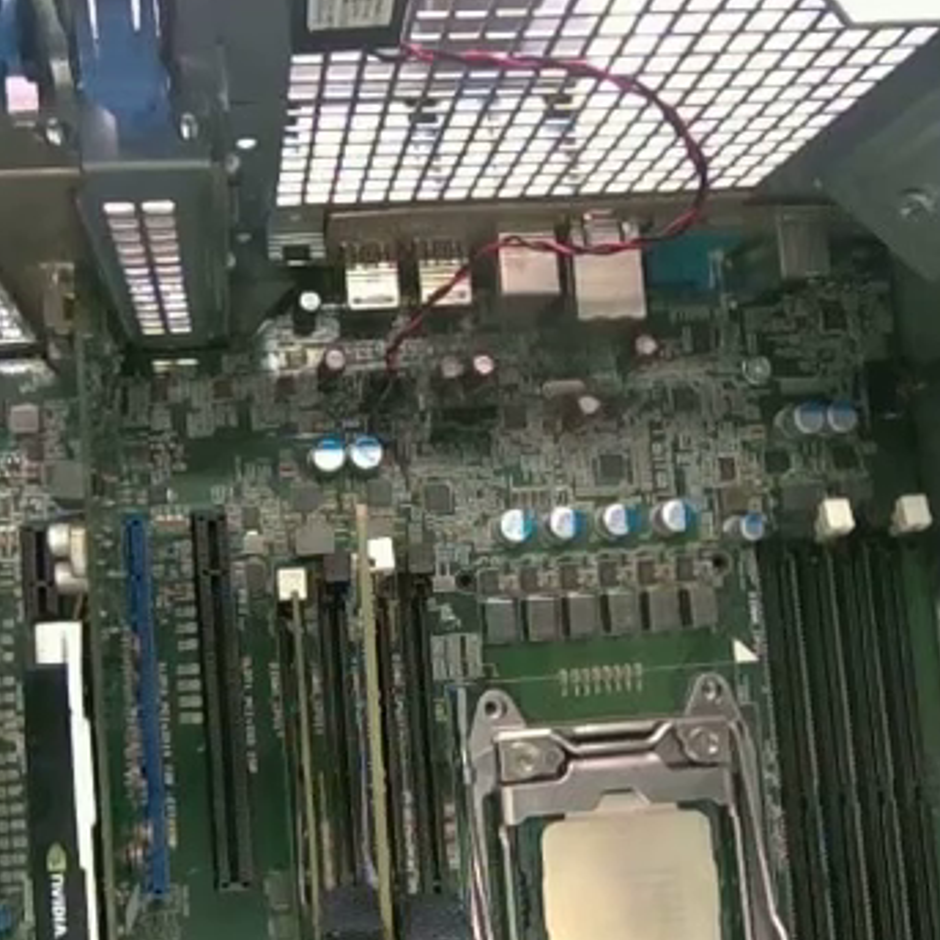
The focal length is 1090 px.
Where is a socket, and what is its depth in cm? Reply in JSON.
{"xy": [626, 881], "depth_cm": 26.2}
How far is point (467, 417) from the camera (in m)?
0.271
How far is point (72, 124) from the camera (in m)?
0.164
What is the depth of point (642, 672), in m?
0.275
